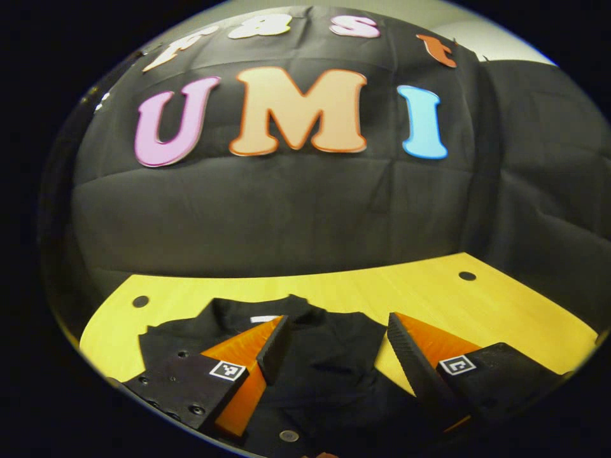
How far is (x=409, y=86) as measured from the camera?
37.1 cm

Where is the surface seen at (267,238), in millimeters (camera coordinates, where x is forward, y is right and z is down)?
(490, -94, 25)

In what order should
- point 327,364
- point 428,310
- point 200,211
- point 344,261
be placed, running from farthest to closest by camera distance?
point 344,261 > point 200,211 > point 428,310 > point 327,364

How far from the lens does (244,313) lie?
34.9 cm

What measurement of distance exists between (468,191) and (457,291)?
1.331 ft

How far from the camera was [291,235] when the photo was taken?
0.495 meters

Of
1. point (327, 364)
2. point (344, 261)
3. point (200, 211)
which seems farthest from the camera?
point (344, 261)

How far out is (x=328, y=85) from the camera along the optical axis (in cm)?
36.6

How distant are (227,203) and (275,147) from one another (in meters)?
0.184

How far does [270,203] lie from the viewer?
461 mm

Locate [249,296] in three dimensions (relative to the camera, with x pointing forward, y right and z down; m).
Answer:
(0.431, -0.134, 0.173)

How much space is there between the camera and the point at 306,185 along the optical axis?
454 millimetres

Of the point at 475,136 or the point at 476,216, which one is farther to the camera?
the point at 476,216

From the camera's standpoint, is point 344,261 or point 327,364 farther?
point 344,261

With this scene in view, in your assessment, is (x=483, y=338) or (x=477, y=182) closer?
(x=483, y=338)

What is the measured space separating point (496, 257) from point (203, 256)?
1.227m

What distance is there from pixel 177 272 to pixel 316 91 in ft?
2.124

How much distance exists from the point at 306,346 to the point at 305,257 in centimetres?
28.1

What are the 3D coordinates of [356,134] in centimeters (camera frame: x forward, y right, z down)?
(42.0, 11.4, -25.6)

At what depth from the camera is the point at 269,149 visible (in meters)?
0.418

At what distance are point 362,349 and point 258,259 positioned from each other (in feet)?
1.140

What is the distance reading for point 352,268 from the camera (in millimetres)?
560

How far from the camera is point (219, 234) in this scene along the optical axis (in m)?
0.472
